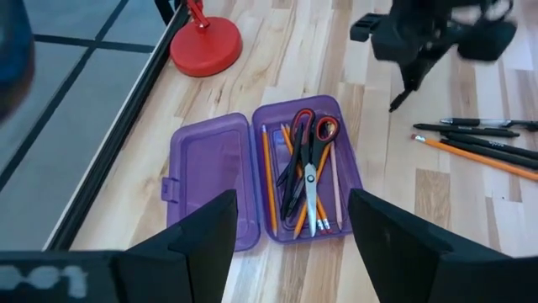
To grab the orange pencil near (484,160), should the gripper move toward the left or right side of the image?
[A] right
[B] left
[A] right
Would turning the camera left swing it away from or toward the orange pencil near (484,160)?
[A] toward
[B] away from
[B] away from
